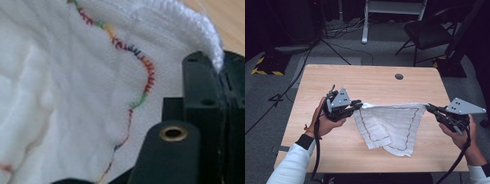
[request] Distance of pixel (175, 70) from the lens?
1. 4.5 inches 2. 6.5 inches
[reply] 1
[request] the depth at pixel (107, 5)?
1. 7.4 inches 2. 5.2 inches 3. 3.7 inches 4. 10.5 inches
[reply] 2
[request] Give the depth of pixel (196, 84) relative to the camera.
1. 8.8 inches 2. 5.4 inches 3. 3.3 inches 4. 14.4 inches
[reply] 3
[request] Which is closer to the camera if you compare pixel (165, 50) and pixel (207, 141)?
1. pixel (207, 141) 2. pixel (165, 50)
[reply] 1
